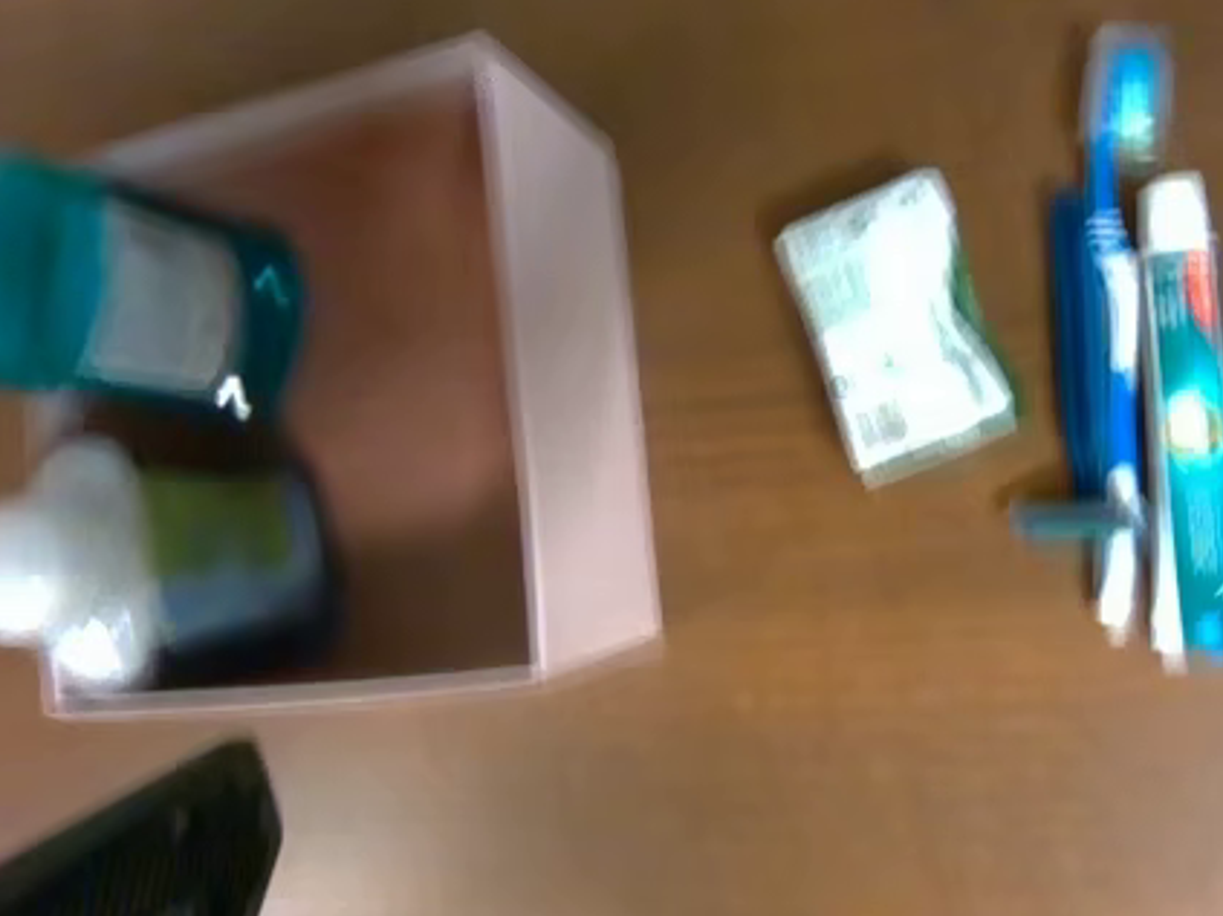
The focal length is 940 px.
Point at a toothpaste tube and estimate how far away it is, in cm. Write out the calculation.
Pixel: (1209, 611)
Opposite edges: (1157, 178), (1217, 663)
Size in the image = sqrt((1217 - 1157)^2 + (663 - 178)^2) = 489 px
Real size: about 15.2 cm
Depth = focal length * real size / size in the image = 940 * 15.2 / 489 = 29.2 cm
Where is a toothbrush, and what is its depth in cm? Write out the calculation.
Pixel: (1126, 76)
Opposite edges: (1124, 27), (1124, 640)
Size in the image = 640 - 27 = 613 px
Real size: about 20.0 cm
Depth = focal length * real size / size in the image = 940 * 20.0 / 613 = 30.7 cm
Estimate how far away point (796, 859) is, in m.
0.33
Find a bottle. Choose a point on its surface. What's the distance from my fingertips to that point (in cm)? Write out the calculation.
Where the fingertips would meet: pixel (721, 789), depth: about 9.5 cm
Bottle: pixel (85, 287), depth: about 31.1 cm
Forward = object depth - fingertip depth = 31.1 - 9.5 = 21.6 cm
Right of the fingertips: about -21.3 cm
Down from the fingertips: about -8.8 cm
Distance = sqrt(forward^2 + right^2 + down^2) = sqrt(21.6^2 + (-21.3)^2 + (-8.8)^2) = 31.6 cm
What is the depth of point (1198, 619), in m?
0.29
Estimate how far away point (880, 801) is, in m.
0.33
